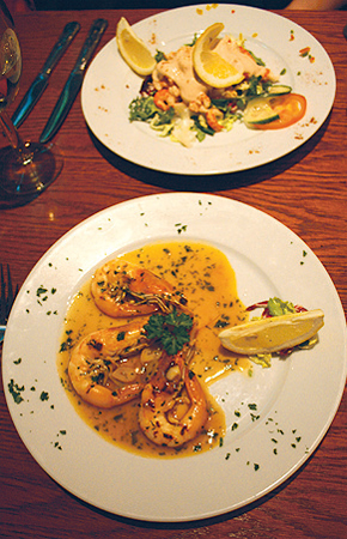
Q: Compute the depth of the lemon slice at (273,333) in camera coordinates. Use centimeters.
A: 45.9
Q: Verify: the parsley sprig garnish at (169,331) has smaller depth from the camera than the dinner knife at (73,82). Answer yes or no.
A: yes
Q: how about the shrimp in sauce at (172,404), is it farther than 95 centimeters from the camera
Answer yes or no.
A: no
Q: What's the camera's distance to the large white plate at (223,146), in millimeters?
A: 581
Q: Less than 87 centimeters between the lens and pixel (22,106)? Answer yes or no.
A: yes
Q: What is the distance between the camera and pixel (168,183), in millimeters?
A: 591
